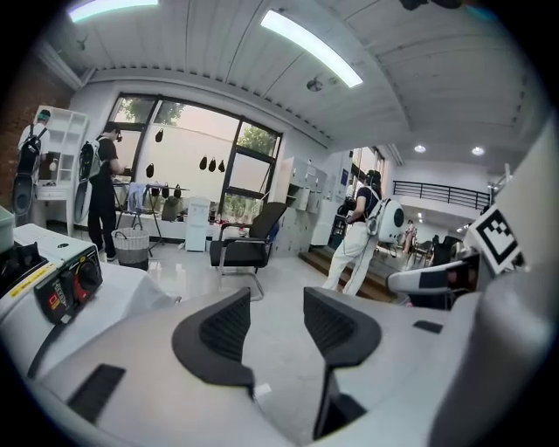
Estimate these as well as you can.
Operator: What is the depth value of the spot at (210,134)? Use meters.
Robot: 2.13m
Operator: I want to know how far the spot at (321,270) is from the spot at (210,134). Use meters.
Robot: 3.33m
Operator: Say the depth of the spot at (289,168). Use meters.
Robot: 2.31m
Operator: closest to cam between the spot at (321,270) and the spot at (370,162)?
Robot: The spot at (321,270)
